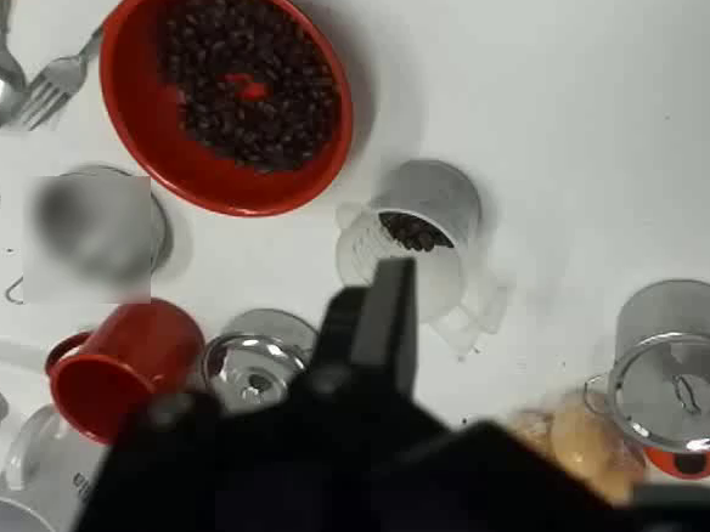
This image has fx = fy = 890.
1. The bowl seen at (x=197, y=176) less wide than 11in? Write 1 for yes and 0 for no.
1
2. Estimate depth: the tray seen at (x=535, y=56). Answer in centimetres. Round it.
around 56cm
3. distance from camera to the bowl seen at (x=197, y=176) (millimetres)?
around 604mm
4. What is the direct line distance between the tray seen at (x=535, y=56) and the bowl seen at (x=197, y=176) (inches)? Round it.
around 10in
